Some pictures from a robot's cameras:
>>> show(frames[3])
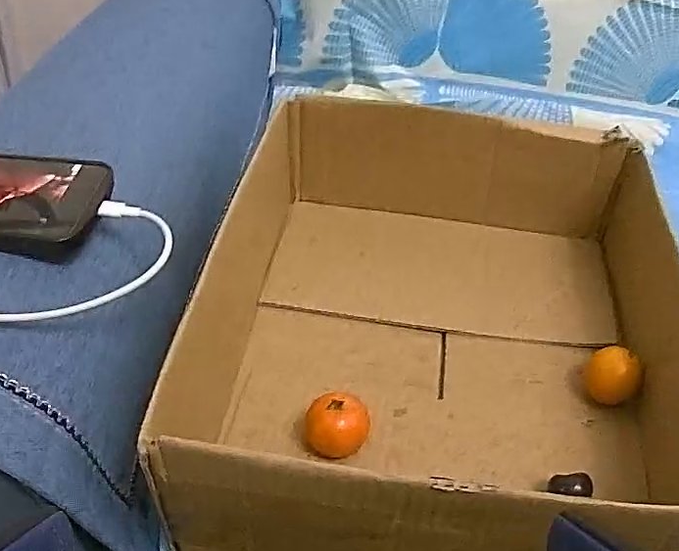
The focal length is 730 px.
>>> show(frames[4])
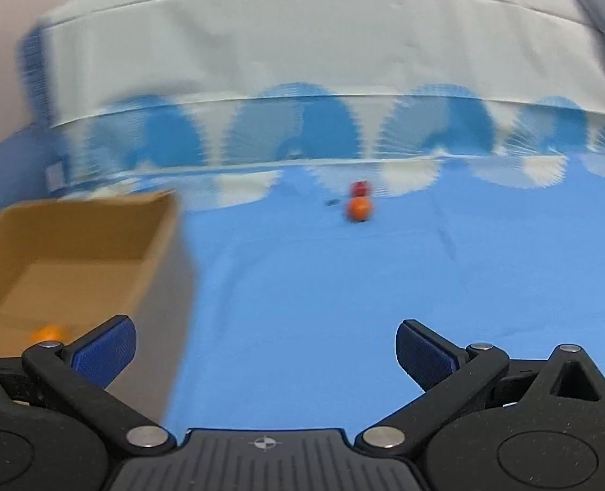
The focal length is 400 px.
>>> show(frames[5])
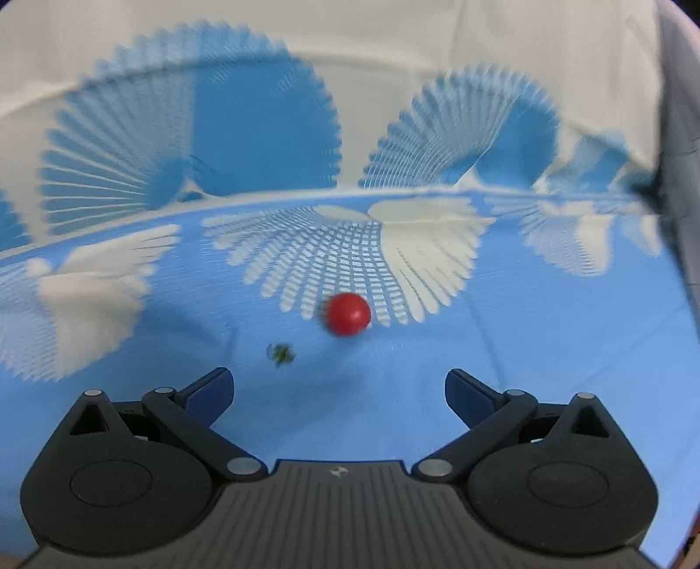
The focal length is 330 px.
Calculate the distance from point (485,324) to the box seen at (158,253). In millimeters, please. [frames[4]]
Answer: 372 mm
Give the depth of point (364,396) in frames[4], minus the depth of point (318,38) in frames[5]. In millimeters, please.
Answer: 190 mm
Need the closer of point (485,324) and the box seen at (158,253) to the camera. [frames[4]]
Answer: the box seen at (158,253)
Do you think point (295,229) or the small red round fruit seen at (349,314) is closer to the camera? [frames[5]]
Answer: the small red round fruit seen at (349,314)
